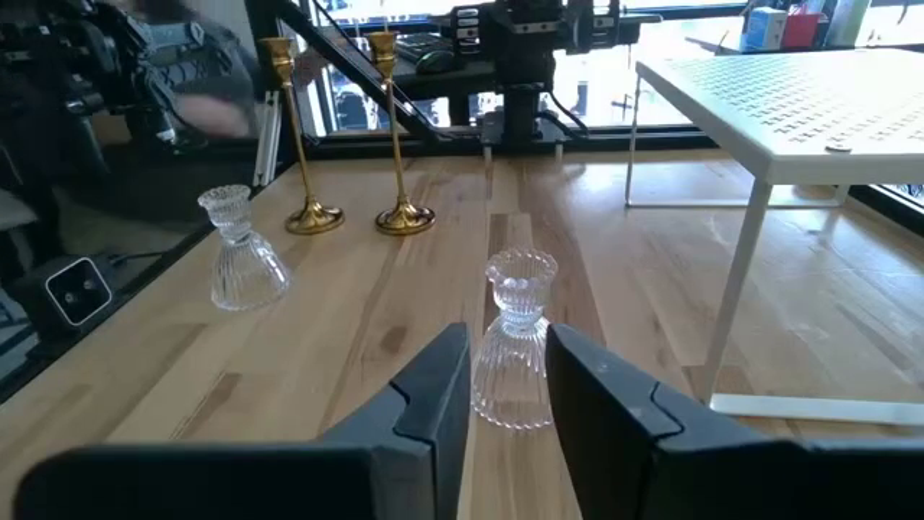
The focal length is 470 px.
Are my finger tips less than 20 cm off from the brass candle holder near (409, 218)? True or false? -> false
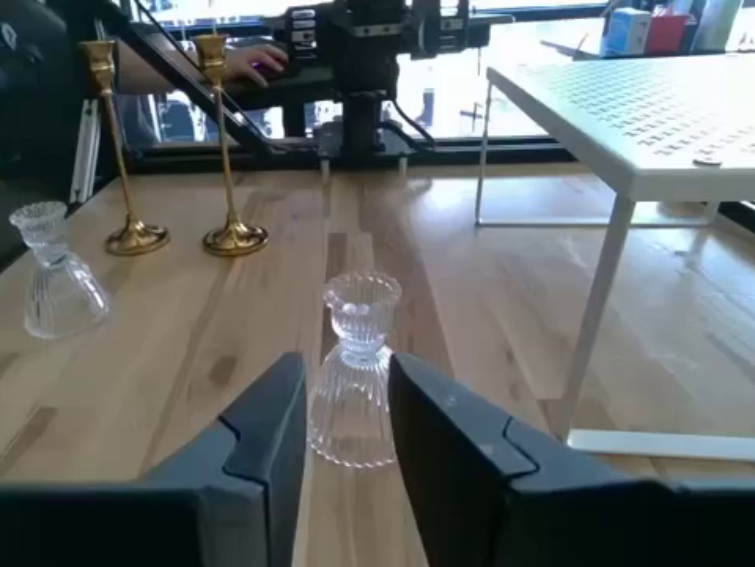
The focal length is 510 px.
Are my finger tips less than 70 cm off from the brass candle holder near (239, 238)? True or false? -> true
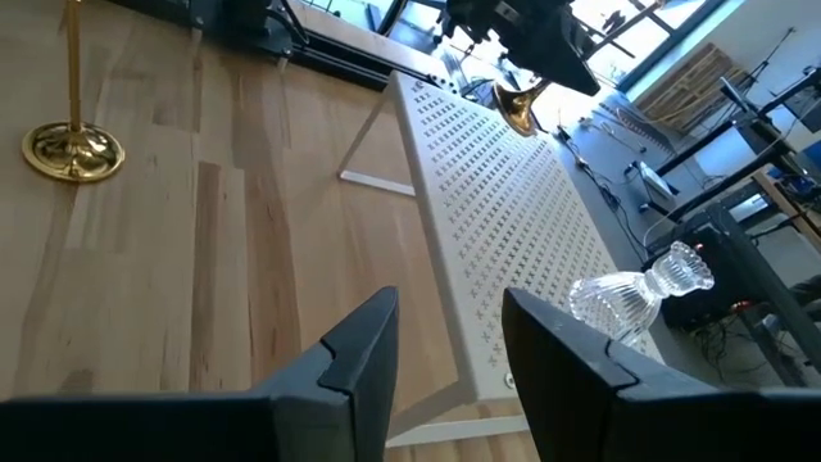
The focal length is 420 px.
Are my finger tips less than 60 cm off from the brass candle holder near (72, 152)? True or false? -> true
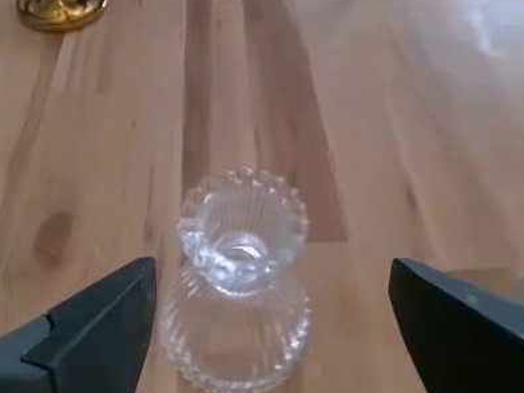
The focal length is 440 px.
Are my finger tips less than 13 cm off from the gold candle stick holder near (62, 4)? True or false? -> false
